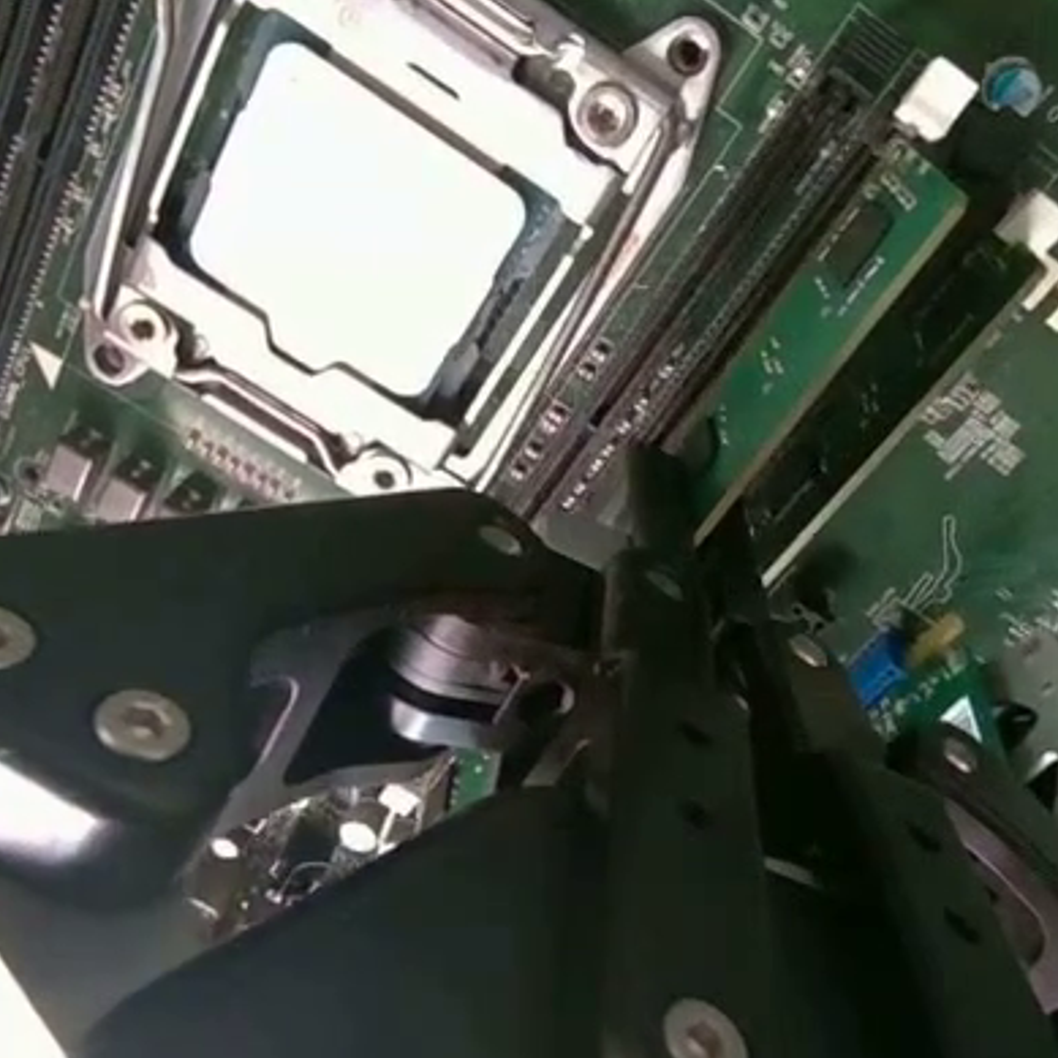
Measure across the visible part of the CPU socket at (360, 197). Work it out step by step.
Actual size ≈ 7.1 cm
Endpoints: (172, 133), (619, 287)
Size in pixels = √((619 - 172)² + (287 - 133)²) = 473 px
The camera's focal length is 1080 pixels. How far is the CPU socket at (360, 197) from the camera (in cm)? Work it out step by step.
Distance = focal length · actual size / size in pixels = 1080 · 7.1 / 473 = 16.2 cm
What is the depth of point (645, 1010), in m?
0.066
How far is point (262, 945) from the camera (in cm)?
6.7
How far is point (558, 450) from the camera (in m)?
0.182
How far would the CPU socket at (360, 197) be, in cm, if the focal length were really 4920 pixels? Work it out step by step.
Distance = focal length · actual size / size in pixels = 4920 · 7.1 / 473 = 73.9 cm
